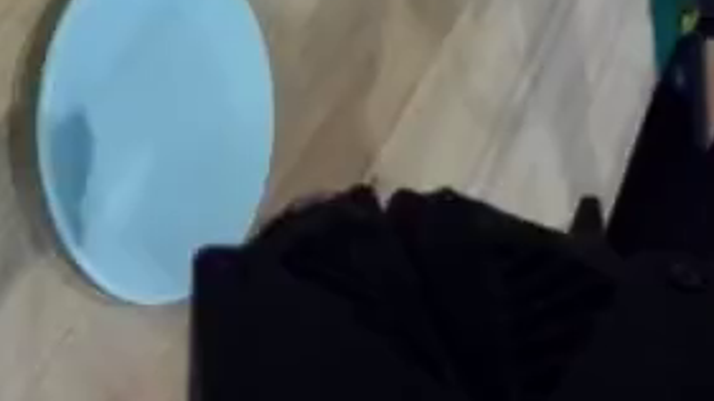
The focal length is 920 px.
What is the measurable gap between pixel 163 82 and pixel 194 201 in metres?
0.044

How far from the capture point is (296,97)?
1.209 ft

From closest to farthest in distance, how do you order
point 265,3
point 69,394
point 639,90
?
point 69,394 < point 265,3 < point 639,90

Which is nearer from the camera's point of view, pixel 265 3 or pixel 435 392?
pixel 435 392

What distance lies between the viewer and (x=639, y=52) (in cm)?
86.1

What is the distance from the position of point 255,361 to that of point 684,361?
0.065 metres

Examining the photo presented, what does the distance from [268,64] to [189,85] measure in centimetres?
5.4

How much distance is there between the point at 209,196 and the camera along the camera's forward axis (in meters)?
0.316

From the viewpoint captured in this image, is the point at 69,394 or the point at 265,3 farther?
the point at 265,3

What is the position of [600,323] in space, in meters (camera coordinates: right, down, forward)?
(0.038, 0.019, 0.160)

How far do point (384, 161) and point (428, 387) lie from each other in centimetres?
30.4

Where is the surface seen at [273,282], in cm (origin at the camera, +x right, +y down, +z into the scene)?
(-1.5, 1.4, 16.1)

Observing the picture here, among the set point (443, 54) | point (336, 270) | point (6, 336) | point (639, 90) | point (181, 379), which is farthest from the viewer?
point (639, 90)

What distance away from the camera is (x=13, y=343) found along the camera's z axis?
0.248m

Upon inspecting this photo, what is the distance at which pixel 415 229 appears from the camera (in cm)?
17.8

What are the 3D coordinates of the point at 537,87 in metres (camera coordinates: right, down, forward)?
(0.113, -0.074, 0.627)

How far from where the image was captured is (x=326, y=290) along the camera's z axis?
0.160 meters

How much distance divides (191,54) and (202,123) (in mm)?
24

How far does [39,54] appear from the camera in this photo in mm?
248

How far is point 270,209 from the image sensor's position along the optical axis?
0.359 metres

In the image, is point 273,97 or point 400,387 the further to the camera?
point 273,97

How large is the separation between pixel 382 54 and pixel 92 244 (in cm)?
20.6

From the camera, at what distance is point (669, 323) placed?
16.2cm
